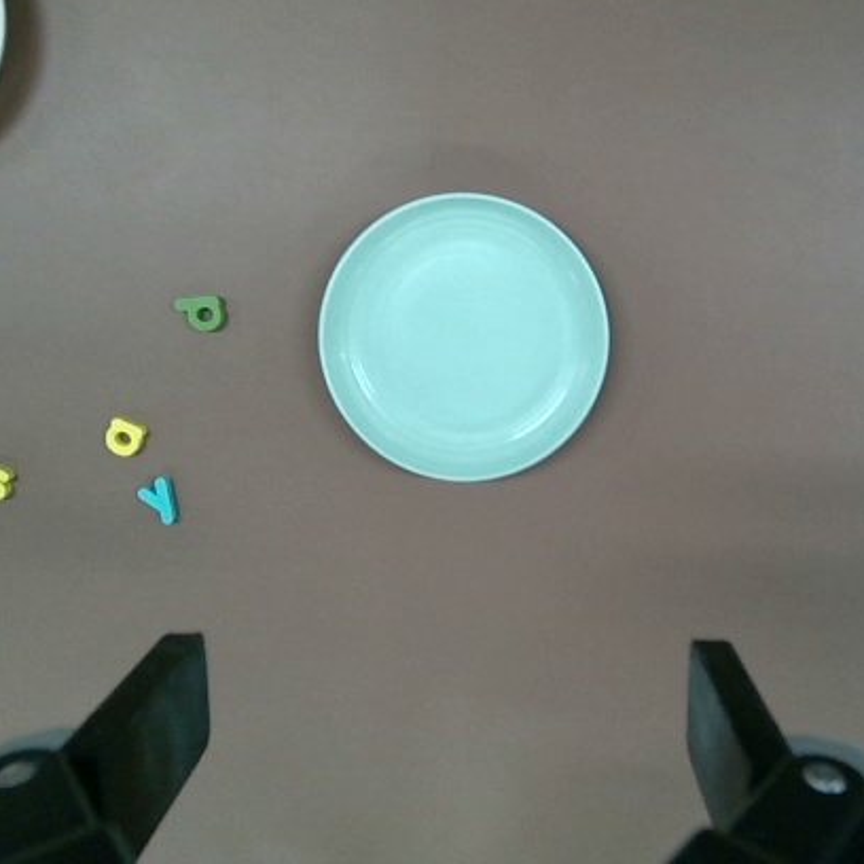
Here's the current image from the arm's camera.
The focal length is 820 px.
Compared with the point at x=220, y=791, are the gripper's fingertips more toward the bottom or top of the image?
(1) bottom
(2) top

(2) top

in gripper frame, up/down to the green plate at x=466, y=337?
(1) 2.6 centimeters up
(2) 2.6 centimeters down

(1) 2.6 centimeters up

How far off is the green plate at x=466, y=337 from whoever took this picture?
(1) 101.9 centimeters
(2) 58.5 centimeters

(2) 58.5 centimeters

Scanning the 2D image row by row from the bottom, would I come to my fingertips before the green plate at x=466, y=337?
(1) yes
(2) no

(1) yes

